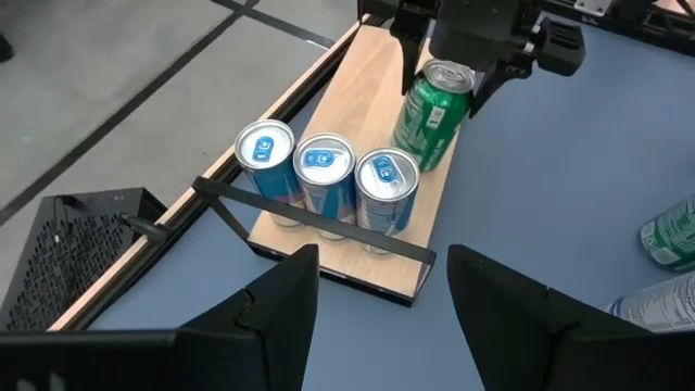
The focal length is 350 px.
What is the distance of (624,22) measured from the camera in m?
0.583

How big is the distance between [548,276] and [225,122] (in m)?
1.489

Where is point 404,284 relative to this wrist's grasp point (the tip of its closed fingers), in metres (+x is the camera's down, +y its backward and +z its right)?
(0.072, -0.266, 0.047)

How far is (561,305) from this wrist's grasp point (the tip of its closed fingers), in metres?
0.053

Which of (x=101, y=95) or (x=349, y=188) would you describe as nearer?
(x=349, y=188)

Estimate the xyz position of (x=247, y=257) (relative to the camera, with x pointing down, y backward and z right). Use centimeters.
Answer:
(7.5, -44.1, -13.0)

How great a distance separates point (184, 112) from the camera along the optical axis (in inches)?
64.27

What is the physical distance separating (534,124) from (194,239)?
505mm

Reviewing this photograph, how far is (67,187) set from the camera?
1.483m

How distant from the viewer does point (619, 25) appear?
1.930 ft

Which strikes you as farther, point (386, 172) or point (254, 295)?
point (386, 172)

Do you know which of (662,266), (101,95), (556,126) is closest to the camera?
(662,266)

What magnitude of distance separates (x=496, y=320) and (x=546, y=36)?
282mm

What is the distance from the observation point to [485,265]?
0.088m

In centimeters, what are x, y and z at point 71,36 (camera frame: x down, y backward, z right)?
(-89.3, -191.4, -154.2)

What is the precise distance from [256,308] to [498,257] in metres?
0.417

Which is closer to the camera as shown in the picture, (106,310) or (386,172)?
(386,172)

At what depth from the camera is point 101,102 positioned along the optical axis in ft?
5.545

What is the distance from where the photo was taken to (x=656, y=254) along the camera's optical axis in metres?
0.400

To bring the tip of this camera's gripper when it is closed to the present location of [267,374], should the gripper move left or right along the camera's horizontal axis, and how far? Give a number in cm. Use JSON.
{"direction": "left", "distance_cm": 2.5}

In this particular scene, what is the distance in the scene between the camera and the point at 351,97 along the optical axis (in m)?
0.503

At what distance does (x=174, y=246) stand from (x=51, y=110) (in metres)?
1.805

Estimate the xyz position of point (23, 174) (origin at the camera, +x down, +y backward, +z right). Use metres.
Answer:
(-0.106, -1.527, -1.439)

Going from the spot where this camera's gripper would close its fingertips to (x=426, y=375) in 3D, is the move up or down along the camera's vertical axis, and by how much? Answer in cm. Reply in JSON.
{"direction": "down", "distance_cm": 17.0}

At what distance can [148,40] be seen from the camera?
187.3 centimetres

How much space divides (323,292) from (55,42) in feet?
7.756

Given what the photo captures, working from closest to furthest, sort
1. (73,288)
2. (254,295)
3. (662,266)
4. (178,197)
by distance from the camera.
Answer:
1. (254,295)
2. (662,266)
3. (73,288)
4. (178,197)
